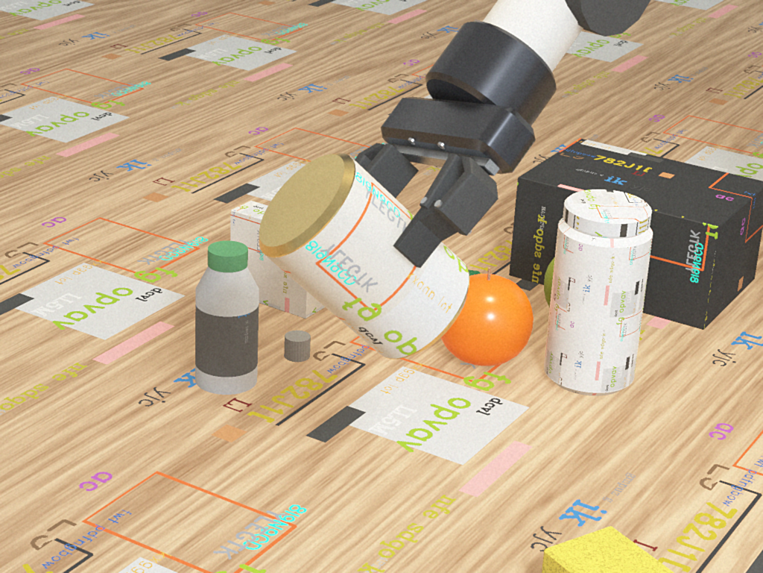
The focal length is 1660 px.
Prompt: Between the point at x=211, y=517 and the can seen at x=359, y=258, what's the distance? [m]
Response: Estimated: 0.27 m.

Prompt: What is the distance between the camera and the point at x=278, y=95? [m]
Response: 1.92 m from the camera.

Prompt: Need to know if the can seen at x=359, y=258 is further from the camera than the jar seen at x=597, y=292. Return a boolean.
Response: False

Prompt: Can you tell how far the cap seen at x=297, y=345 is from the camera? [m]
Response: Estimated at 1.31 m.

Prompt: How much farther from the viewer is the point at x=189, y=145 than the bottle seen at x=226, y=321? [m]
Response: About 0.52 m.

